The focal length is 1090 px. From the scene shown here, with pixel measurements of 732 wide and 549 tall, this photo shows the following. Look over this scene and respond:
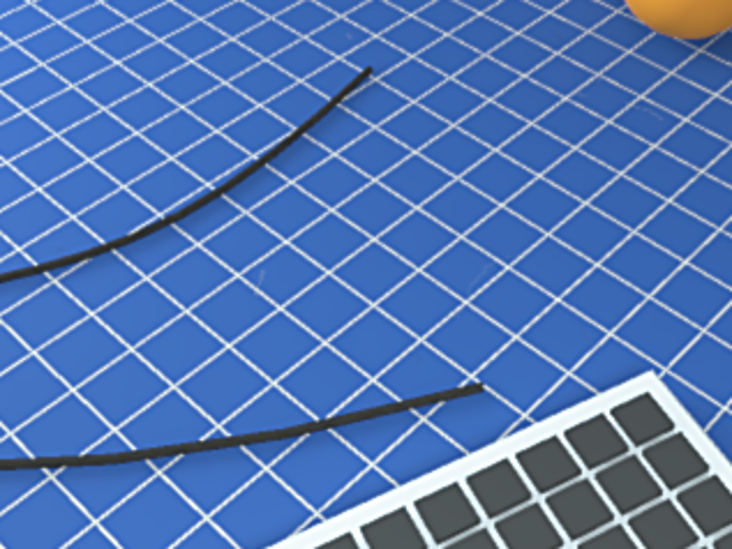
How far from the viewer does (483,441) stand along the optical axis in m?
0.385

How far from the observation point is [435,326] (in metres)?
0.422

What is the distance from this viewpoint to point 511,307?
0.426 m

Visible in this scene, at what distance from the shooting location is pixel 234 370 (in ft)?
1.357

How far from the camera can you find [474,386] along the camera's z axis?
397mm

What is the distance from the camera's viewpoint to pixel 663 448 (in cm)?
35.9

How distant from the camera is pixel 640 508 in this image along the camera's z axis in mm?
348

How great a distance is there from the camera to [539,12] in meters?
0.563

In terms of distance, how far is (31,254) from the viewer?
1.510 feet
